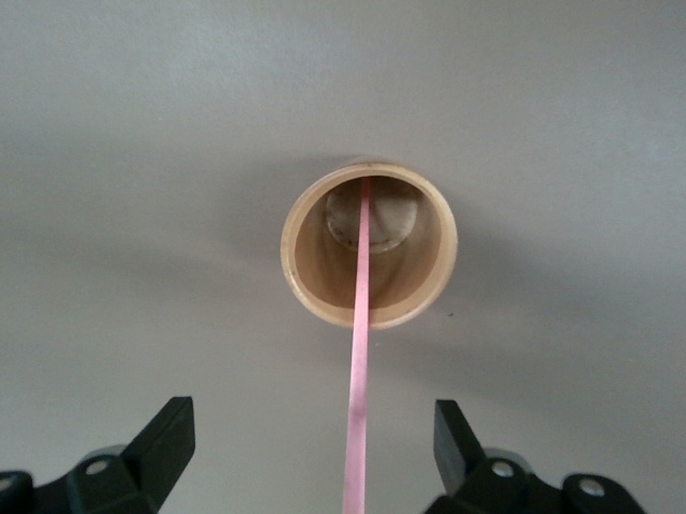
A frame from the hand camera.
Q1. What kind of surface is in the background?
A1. A plain grey surface

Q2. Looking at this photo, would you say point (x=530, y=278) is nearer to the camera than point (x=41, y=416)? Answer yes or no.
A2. Yes.

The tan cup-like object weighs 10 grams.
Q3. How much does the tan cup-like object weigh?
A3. It weighs 10 grams.

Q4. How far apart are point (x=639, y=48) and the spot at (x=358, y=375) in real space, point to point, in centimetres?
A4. approx 29.3 cm

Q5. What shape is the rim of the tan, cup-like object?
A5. The rim is round.

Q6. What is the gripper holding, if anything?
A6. Nothing

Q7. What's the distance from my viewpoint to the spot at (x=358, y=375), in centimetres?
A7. 16.6 cm.

